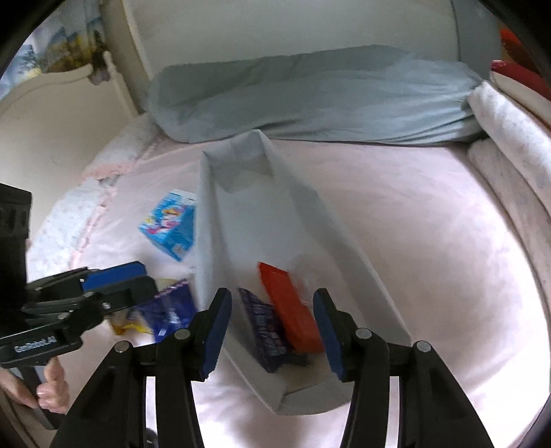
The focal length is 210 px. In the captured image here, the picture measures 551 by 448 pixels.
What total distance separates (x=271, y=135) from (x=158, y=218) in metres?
0.358

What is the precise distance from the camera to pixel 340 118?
39.9 cm

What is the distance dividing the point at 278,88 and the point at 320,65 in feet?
0.492

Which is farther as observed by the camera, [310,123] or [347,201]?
[310,123]

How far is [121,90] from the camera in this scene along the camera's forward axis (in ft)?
2.392

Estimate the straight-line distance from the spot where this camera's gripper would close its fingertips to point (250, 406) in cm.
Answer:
14.0

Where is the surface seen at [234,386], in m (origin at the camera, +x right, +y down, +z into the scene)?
(-0.040, 0.156, 0.182)

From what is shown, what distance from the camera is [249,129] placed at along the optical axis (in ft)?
1.629

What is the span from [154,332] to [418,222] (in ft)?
1.258

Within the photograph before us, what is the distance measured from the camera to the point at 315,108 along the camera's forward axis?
407 millimetres

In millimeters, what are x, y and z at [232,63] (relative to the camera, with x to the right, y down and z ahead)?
(-142, -666, 567)

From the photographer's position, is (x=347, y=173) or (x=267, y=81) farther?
(x=267, y=81)

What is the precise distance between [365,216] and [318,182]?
0.112m

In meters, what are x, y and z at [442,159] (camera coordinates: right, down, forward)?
(0.414, -0.197, 0.349)

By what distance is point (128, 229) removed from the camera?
0.394 meters

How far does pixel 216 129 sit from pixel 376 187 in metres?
0.456

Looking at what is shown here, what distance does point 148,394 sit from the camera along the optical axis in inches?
7.01

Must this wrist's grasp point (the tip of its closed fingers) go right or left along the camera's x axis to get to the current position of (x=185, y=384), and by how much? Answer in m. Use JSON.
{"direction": "left", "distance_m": 0.026}

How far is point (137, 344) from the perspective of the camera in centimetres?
22.8

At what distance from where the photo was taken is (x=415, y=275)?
0.215 meters

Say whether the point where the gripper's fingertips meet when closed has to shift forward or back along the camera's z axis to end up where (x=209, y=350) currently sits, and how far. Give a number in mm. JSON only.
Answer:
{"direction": "back", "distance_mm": 60}

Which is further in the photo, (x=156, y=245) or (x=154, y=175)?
(x=154, y=175)

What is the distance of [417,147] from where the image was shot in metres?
0.389

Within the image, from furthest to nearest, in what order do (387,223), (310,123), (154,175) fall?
(154,175) → (310,123) → (387,223)

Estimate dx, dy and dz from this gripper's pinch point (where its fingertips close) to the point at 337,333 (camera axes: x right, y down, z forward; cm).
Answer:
(2.5, -0.1, -5.7)

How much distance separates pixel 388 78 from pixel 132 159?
34.10 inches

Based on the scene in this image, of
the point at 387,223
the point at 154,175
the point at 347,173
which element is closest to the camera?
the point at 387,223
